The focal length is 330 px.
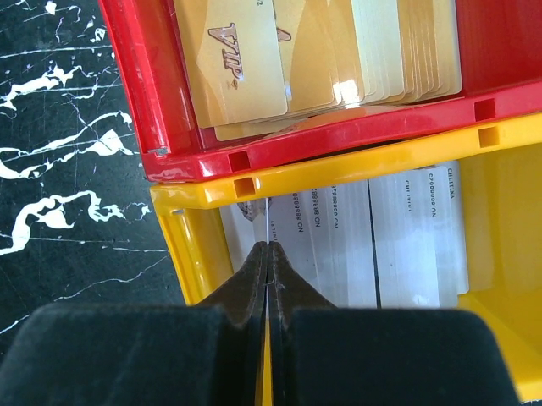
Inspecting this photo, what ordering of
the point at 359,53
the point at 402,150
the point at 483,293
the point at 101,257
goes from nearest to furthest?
the point at 402,150, the point at 359,53, the point at 483,293, the point at 101,257

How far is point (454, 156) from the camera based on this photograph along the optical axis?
0.118 m

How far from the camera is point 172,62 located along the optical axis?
173 mm

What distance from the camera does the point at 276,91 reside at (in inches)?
7.01

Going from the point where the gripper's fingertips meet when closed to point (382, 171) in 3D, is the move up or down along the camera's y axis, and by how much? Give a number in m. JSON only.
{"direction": "up", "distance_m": 0.032}

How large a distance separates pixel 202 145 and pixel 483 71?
5.85 inches

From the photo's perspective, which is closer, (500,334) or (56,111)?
(500,334)

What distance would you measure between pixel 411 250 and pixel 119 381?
184 mm

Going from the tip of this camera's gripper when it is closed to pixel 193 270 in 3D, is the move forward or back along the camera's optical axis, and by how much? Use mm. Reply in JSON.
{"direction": "forward", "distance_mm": 23}

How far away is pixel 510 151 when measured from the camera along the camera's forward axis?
14.5 cm

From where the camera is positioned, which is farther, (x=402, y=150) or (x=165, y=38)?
(x=165, y=38)

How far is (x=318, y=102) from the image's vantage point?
175mm

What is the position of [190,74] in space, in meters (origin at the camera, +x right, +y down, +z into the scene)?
(-0.045, -0.074, 0.185)

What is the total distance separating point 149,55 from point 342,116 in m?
0.091

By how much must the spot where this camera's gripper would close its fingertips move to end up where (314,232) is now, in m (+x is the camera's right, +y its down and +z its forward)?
(0.026, -0.005, 0.038)

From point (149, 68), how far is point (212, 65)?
0.141 ft

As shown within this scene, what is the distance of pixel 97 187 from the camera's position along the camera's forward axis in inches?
8.16

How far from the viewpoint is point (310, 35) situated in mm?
167

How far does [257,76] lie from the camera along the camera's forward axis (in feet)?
0.584

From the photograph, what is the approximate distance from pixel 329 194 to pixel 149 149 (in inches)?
3.80

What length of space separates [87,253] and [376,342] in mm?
228

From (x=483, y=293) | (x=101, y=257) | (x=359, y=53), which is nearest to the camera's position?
(x=359, y=53)

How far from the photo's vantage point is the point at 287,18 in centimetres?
16.8

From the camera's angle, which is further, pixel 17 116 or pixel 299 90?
pixel 17 116

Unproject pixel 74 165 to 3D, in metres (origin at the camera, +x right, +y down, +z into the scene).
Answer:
(-0.123, -0.026, 0.205)

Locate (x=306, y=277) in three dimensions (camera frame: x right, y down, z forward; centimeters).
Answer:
(2.0, 4.1, 19.4)

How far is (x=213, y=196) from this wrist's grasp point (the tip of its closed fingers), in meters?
0.040
